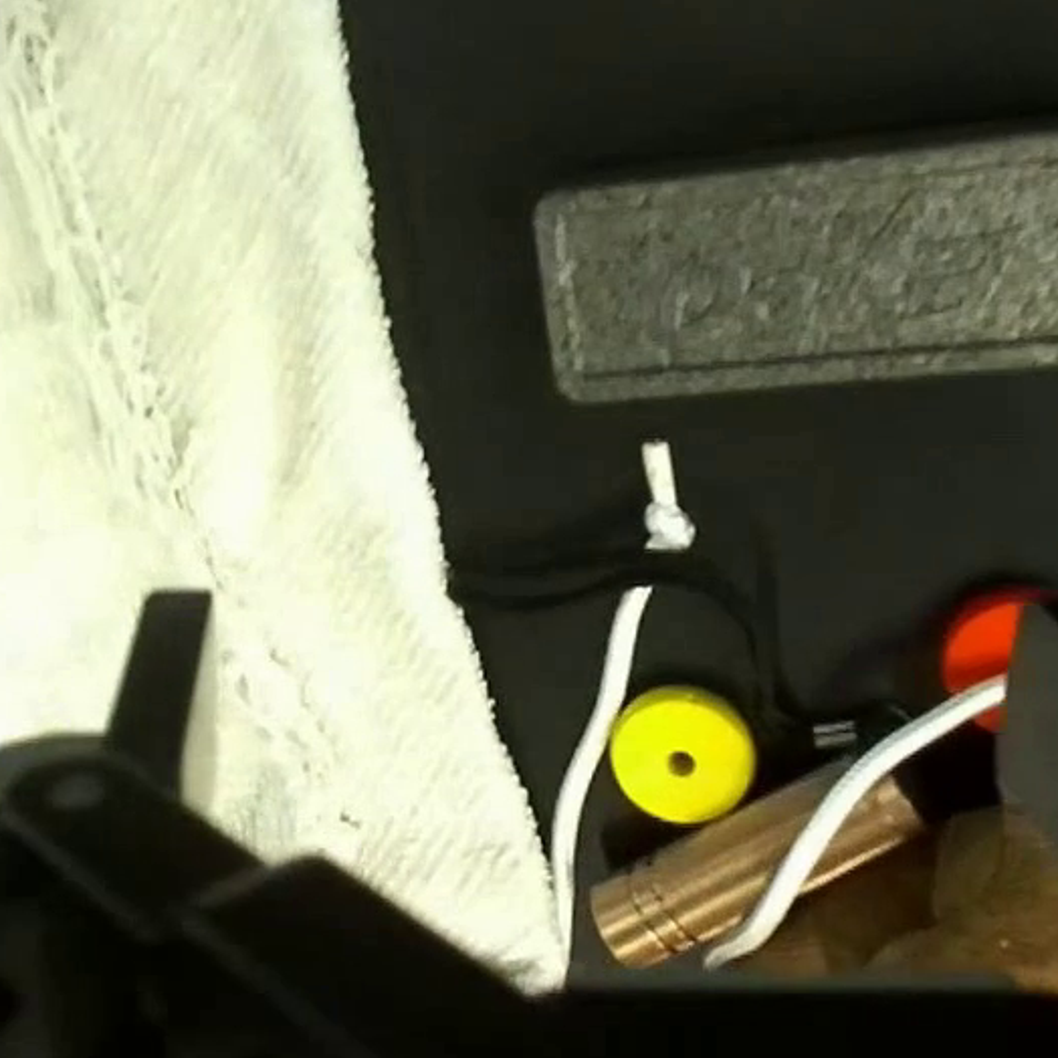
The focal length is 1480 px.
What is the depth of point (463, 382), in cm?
37.8
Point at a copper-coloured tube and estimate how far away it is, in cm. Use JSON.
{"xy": [756, 871], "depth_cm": 37.9}
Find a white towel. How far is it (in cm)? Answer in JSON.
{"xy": [168, 307], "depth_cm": 36.9}
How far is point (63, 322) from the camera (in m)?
0.376
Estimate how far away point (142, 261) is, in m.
0.366
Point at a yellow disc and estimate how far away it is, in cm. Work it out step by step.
Location: (685, 756)
Endpoints: (608, 757), (756, 757)
Size in pixels = 756 − 608 = 148 px
True size ≈ 3.8 cm
Depth = focal length × true size / size in pixels = 1480 × 3.8 / 148 = 38.0 cm
